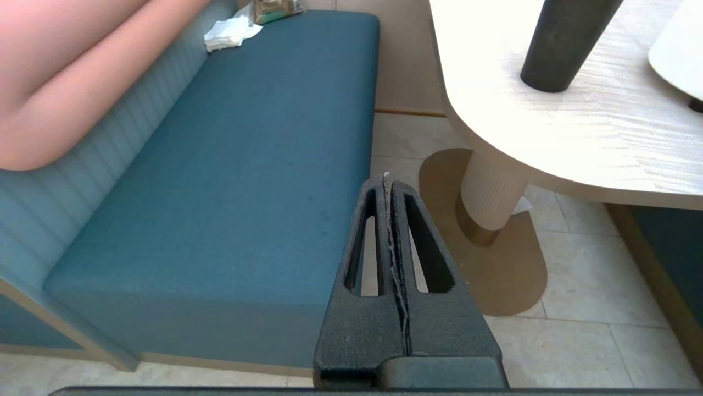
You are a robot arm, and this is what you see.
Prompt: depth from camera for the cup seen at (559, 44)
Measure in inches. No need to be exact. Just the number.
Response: 16

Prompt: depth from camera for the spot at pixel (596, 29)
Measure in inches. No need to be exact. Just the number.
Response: 15

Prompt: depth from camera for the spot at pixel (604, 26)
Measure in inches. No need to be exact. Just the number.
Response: 15

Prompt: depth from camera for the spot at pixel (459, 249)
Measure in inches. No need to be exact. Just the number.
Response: 48

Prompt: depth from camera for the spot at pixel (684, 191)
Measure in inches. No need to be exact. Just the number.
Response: 13

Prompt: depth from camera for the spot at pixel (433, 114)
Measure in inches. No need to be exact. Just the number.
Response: 67

